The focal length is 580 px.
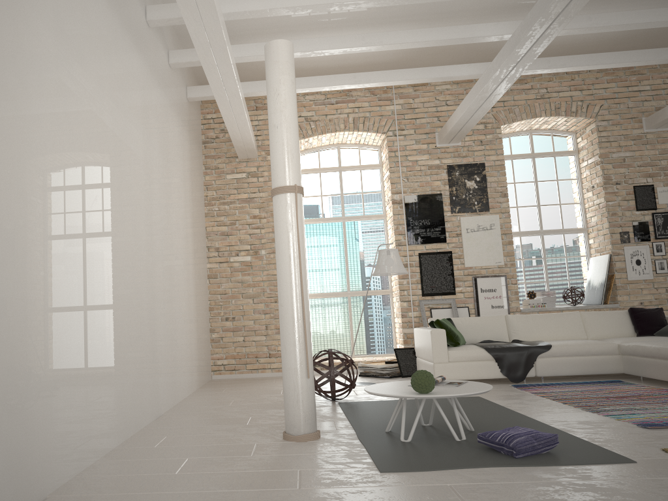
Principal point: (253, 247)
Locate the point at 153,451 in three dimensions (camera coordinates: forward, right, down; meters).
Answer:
(4.18, -0.72, 1.46)

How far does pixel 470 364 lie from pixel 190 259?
376 cm

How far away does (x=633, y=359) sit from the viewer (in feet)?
21.1

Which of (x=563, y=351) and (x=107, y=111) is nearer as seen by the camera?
(x=107, y=111)

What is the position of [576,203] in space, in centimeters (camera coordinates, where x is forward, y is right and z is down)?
(963, 534, -72)

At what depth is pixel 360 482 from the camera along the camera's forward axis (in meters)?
3.15

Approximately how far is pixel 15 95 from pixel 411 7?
19.5ft

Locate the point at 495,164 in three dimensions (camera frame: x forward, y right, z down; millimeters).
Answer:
(9119, 3788, -1309)

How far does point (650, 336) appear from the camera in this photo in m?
6.99

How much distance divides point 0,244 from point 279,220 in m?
2.18

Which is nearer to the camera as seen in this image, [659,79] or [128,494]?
[128,494]

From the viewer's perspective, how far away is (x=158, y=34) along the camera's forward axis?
676 cm

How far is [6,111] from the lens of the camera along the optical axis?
3.01 meters

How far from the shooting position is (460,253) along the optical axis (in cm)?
902

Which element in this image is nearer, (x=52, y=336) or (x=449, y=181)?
(x=52, y=336)

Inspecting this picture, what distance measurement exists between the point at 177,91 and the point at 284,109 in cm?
348

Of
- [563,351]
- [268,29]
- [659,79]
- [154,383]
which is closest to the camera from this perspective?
[154,383]

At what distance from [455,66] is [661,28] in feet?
10.5

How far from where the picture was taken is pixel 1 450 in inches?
108

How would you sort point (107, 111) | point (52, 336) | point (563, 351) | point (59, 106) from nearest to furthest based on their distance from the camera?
point (52, 336) < point (59, 106) < point (107, 111) < point (563, 351)

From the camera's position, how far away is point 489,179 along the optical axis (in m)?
9.10

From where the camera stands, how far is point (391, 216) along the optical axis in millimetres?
9345

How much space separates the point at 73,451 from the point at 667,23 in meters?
7.83
